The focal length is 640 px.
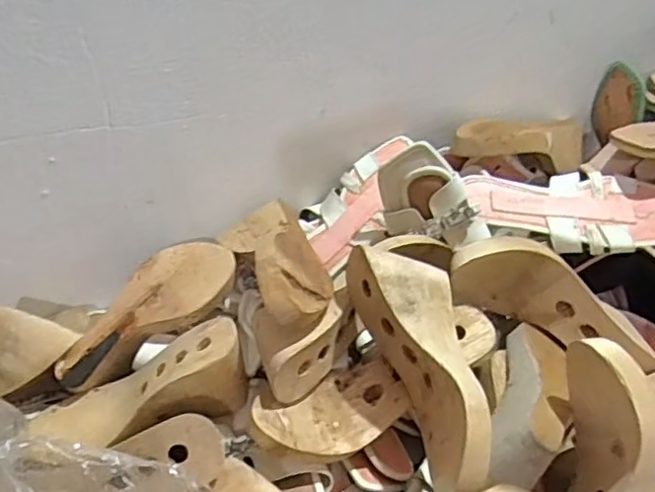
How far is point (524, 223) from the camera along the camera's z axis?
0.673 m

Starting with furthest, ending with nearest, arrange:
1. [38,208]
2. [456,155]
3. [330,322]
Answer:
1. [456,155]
2. [38,208]
3. [330,322]

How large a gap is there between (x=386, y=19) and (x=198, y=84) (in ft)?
0.663

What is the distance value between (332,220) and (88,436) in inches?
12.89

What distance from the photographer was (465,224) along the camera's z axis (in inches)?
25.46

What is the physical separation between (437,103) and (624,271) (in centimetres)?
29.0

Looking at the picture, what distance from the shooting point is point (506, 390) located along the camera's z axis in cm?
58.9

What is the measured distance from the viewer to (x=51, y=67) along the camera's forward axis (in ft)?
1.879

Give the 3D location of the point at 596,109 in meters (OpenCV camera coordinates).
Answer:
(0.331, -0.169, 0.799)

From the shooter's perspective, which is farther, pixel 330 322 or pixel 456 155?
pixel 456 155

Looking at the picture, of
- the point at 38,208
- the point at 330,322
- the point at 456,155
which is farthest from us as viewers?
the point at 456,155

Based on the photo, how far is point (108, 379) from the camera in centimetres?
63.0

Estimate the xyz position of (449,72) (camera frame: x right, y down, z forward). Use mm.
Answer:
(136, -193, 719)

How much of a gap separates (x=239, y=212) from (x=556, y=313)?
0.351 meters

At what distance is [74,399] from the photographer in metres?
0.621

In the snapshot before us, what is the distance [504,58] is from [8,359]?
60.3 cm

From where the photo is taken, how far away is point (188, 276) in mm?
641

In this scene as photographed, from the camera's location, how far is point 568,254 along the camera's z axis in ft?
2.245

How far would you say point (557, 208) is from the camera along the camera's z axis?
678mm

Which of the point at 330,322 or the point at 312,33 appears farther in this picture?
the point at 312,33

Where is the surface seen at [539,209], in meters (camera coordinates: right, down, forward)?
(0.222, -0.038, 0.679)

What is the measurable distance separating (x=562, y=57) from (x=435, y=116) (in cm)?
16.9
